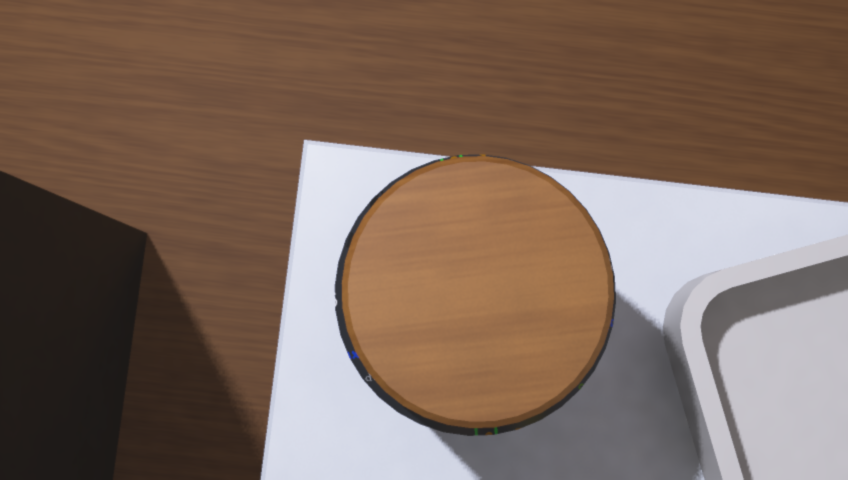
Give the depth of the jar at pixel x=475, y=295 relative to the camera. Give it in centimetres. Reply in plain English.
Looks like 35.3 cm.

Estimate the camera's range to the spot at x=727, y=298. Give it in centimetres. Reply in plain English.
Its depth is about 48.1 cm.

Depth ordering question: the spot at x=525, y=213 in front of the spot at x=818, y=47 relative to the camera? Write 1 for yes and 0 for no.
1

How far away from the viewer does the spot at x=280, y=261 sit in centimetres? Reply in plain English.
Estimated at 127.2 cm.

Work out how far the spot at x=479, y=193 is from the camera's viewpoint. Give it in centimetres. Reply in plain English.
Roughly 35.6 cm from the viewpoint.

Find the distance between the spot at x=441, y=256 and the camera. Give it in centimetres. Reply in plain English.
Roughly 35.4 cm.

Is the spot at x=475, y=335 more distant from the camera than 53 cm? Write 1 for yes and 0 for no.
0

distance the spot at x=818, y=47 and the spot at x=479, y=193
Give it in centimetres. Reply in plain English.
~104.4 cm

